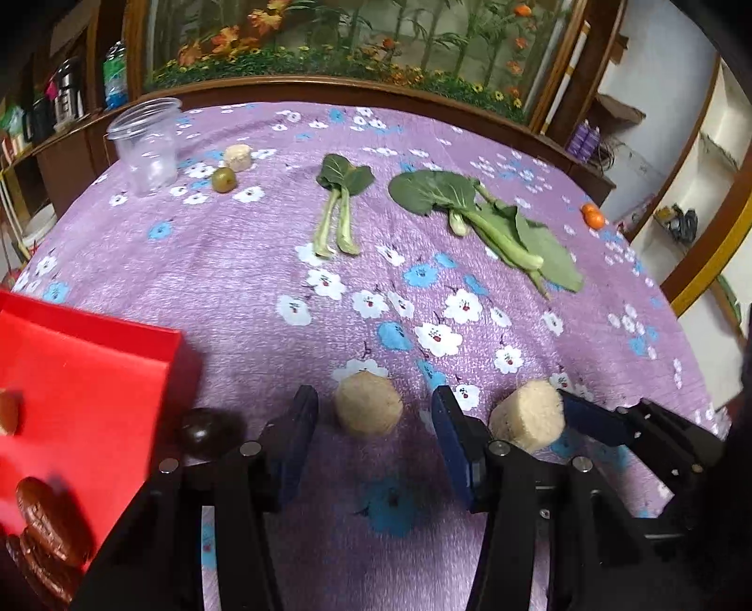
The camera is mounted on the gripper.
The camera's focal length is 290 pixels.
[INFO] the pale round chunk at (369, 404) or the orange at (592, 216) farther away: orange
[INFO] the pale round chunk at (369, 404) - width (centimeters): 3
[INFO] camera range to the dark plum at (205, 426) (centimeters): 9
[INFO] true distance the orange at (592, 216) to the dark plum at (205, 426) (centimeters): 54
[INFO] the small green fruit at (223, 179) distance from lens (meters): 0.20
